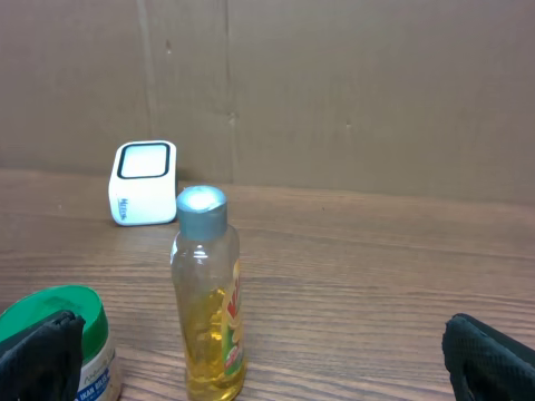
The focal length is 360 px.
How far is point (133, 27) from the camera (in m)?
0.576
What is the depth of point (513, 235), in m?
0.498
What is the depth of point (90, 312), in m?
0.241
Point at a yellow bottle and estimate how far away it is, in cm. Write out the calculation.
Location: (204, 250)
Edge pixels: (176, 295), (238, 291)
Size in the image = √((238 − 176)² + (295 − 291)²) = 62 px
Actual size ≈ 4.1 cm
Depth = focal length × actual size / size in the image = 360 × 4.1 / 62 = 23.8 cm
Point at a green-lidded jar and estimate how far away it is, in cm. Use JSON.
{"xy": [76, 299], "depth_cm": 25.3}
